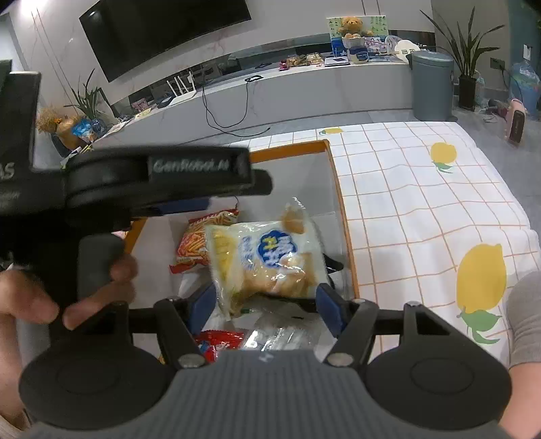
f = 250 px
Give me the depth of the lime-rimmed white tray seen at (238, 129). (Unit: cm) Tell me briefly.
I can't spot any lime-rimmed white tray.

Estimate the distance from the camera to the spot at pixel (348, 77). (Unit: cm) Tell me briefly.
Close to 117.3 cm.

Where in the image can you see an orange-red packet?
(198, 245)

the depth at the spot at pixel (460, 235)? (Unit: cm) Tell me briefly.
Depth: 24.0 cm.

